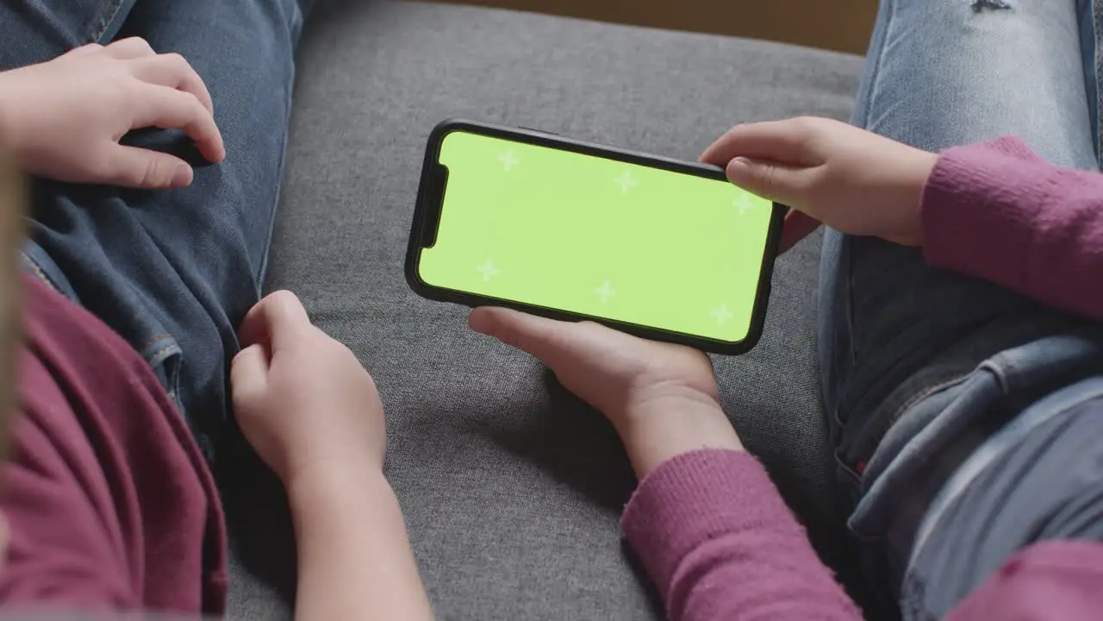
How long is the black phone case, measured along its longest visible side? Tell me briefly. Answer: 5.8 inches, roughly.
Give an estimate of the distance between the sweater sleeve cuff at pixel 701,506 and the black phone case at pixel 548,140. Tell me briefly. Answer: I'd say 6.3 inches.
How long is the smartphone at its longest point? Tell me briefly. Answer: My estimate is 5.8 inches.
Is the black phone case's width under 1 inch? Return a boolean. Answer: false
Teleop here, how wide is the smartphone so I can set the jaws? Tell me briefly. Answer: Probably around 2.8 inches.
